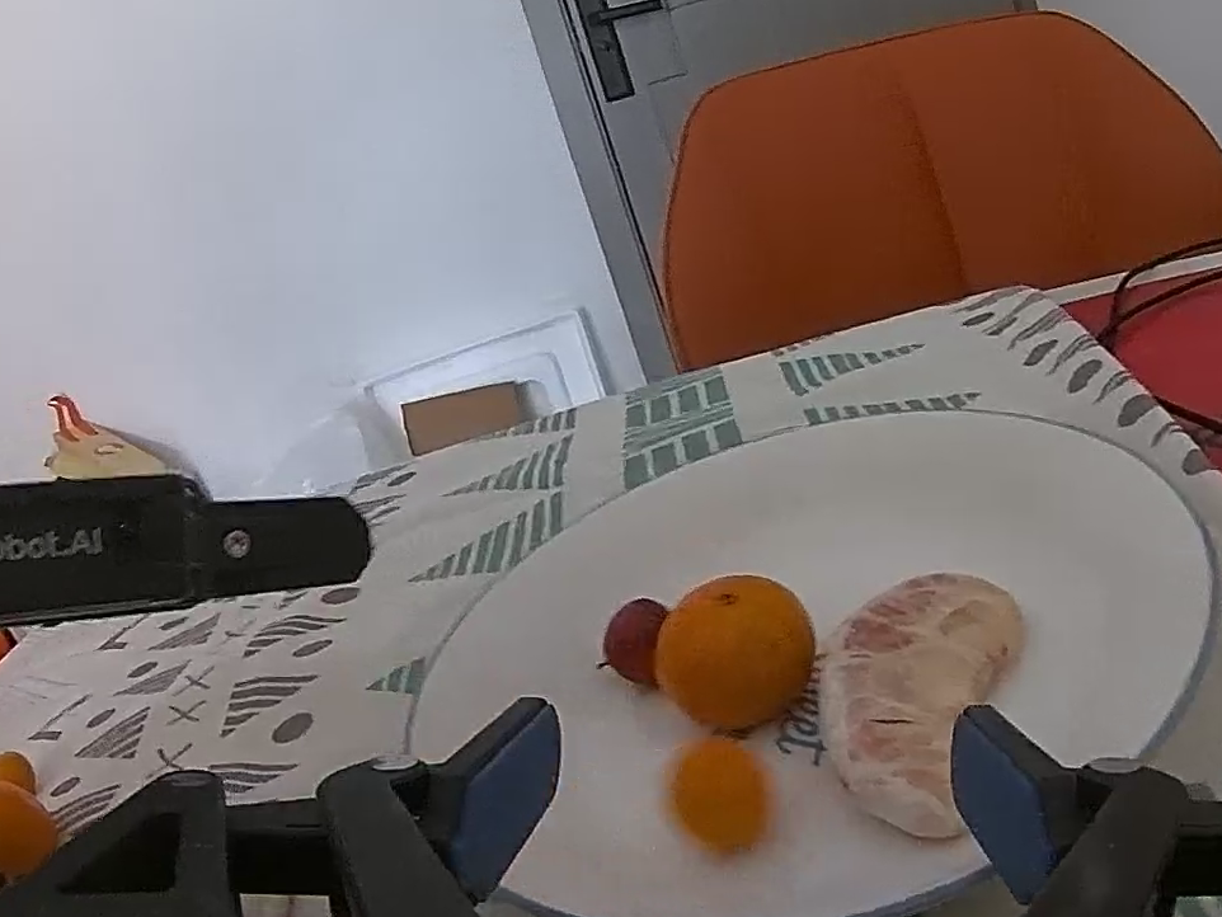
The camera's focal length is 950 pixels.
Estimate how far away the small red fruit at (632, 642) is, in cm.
27.8
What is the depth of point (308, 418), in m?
1.790
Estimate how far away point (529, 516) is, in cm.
42.5
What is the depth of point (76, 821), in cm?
28.9
